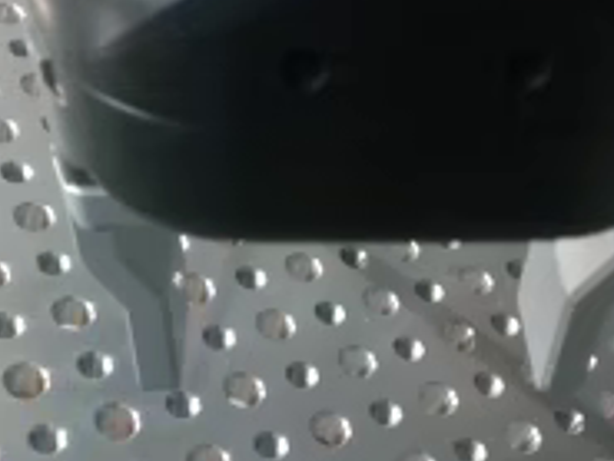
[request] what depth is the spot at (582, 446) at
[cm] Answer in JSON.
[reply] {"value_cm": 22.7}
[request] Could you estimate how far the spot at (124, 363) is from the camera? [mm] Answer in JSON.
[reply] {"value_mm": 209}
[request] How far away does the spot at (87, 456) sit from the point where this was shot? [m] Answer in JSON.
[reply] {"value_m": 0.193}
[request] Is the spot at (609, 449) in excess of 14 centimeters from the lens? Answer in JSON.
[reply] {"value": true}
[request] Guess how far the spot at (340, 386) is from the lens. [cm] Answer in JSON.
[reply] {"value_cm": 22.0}
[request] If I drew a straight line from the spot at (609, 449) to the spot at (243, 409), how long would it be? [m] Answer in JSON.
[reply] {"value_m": 0.085}
